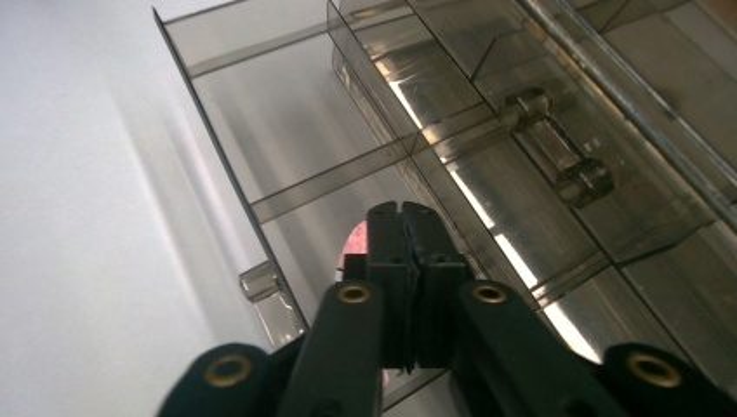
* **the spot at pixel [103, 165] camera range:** 6.5 inches
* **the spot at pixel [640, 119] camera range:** 3.3 inches
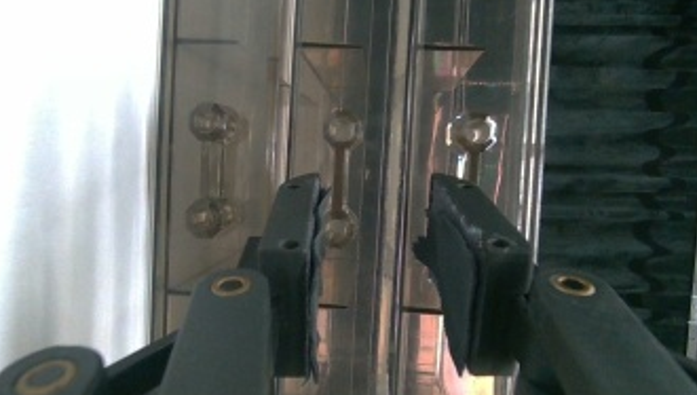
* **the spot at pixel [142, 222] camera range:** 4.9 inches
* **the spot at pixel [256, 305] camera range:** 2.4 inches
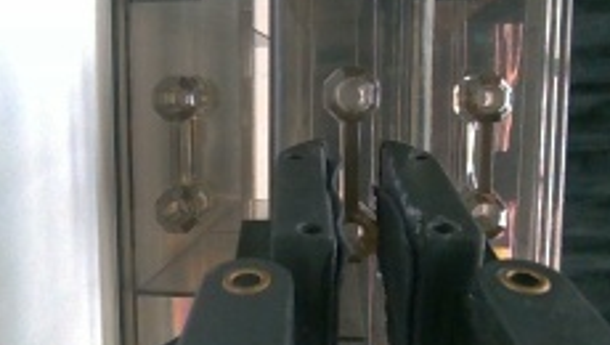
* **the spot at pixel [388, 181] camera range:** 3.7 inches
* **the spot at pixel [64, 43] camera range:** 4.5 inches
